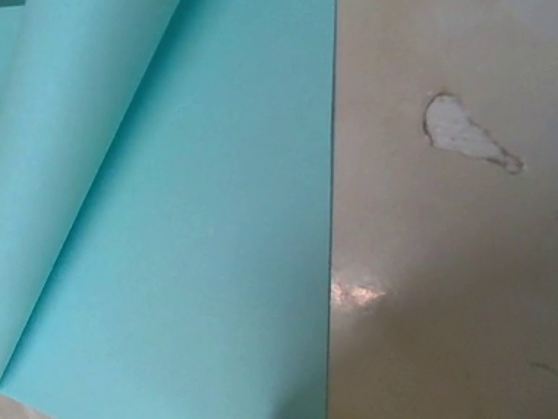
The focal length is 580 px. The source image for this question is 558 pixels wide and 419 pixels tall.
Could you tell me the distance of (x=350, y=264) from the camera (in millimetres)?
76

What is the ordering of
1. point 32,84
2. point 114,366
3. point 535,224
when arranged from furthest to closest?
point 114,366
point 32,84
point 535,224

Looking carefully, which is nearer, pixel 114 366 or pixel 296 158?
pixel 296 158

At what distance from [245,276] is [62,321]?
0.182 feet

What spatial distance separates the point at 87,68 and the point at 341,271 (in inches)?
1.78

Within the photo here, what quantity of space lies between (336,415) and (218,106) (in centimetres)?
4.8

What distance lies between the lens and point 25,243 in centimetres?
10.3

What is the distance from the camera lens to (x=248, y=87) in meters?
0.080

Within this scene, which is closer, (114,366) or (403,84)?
(403,84)

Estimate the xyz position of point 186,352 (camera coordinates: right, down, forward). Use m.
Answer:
(-0.016, 0.025, 0.100)

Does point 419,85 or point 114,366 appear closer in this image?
point 419,85

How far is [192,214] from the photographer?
9.2cm

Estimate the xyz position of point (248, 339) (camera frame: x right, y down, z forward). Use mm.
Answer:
(-5, 21, 90)

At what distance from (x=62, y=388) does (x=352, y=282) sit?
85 millimetres

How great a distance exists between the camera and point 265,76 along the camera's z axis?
0.078 m

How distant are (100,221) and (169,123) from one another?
2.7 centimetres

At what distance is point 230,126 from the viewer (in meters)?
0.083

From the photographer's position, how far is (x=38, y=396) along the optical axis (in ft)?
0.446

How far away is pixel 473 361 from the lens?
0.069 meters

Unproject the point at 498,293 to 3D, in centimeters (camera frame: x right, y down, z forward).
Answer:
(2.5, 1.0, 6.5)

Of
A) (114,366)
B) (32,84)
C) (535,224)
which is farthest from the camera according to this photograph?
(114,366)

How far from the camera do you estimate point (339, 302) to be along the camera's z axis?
0.079m
